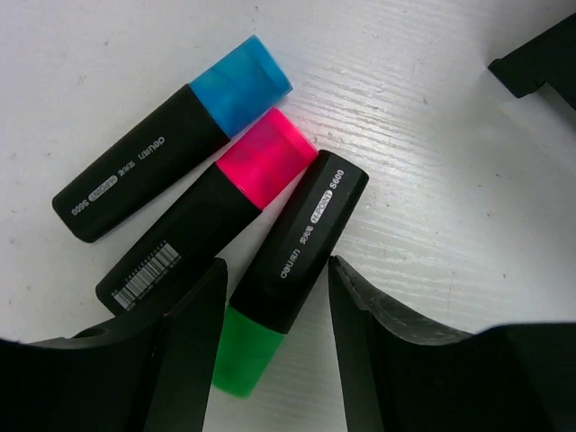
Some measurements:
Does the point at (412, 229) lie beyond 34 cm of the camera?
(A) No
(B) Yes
A
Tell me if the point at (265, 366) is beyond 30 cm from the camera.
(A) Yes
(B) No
B
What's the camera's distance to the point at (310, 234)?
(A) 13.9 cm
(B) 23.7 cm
A
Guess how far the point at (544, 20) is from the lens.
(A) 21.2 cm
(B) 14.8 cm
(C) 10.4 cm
B
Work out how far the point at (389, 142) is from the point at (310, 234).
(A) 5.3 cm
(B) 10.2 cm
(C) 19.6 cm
A
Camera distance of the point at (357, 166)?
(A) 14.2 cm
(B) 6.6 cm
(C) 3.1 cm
A
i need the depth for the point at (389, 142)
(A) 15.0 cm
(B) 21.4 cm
A
